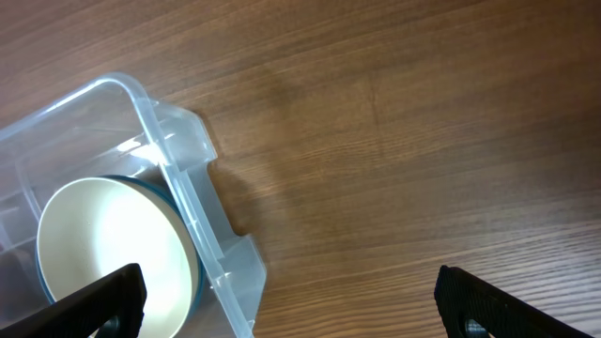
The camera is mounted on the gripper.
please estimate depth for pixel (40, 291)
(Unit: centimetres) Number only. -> 43.5
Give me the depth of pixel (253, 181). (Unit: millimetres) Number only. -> 374
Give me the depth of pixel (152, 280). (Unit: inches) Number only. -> 14.7
